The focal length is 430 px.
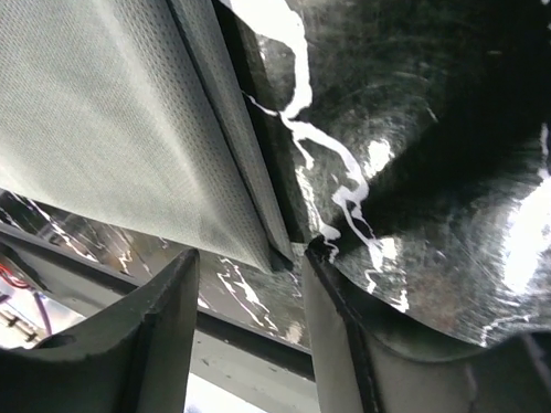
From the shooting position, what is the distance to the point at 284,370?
26.1cm

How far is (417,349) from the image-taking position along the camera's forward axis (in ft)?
0.219

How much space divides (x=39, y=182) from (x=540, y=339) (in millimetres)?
195

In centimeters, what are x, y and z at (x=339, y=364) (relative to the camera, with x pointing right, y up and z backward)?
(1.3, -3.2, -8.8)

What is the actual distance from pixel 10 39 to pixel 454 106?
0.122m

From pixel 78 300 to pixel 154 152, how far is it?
1.134 feet

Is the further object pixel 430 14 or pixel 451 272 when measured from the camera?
pixel 451 272

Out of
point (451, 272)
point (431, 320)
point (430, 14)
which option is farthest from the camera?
point (431, 320)

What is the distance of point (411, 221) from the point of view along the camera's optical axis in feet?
0.374

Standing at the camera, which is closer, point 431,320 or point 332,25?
point 332,25

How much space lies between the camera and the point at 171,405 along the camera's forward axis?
0.327 feet

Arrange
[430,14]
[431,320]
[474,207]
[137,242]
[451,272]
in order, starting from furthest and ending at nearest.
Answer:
[137,242], [431,320], [451,272], [474,207], [430,14]

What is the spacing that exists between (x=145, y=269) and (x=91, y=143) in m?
0.126

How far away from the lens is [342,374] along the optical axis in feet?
0.279

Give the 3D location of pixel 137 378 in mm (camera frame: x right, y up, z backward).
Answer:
(-23, -29, -71)

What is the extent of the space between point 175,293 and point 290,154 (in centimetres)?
4.7

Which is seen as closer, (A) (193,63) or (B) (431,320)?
(A) (193,63)

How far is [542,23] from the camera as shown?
6.7 cm

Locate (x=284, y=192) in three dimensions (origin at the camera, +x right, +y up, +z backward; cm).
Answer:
(0.3, 0.4, -13.1)

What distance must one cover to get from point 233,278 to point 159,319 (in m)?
0.113

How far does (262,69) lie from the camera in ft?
0.328

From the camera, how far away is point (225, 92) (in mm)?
107

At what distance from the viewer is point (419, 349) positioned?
6.7 centimetres
